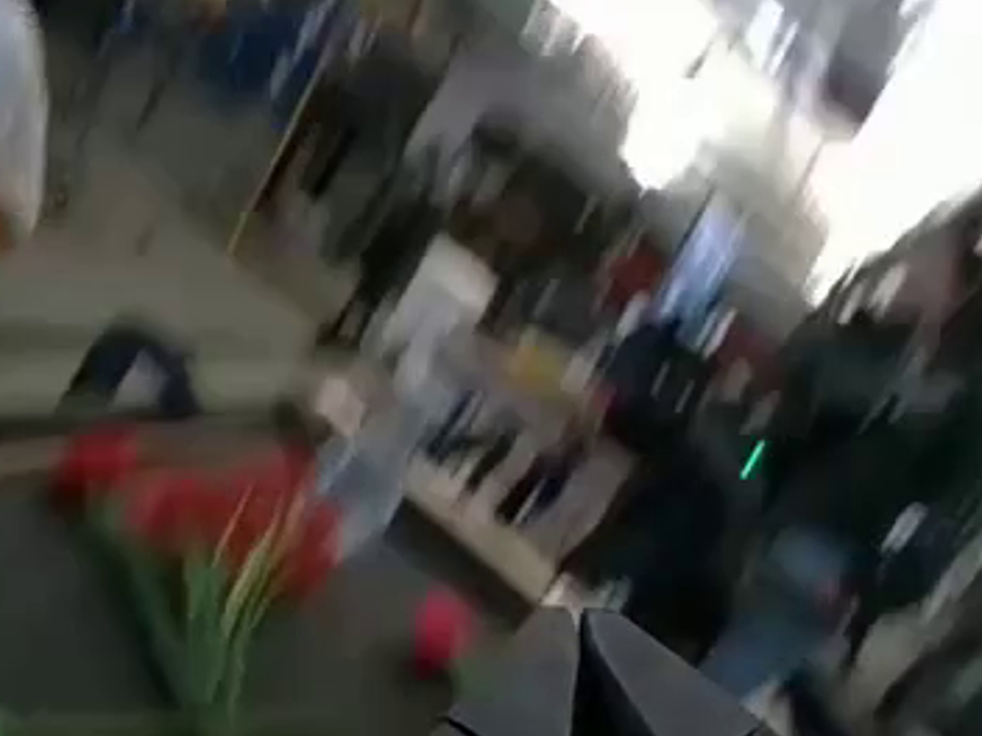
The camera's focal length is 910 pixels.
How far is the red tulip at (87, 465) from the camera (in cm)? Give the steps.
Actual size ≈ 4.7 cm
Edges: (57, 476), (139, 449)
Size in pixels = √((139 − 57)² + (476 − 449)²) = 86 px
Distance = focal length × actual size / size in pixels = 910 × 4.7 / 86 = 49.7 cm
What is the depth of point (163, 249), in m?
4.177
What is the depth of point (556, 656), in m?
0.089
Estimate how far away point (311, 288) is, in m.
4.730
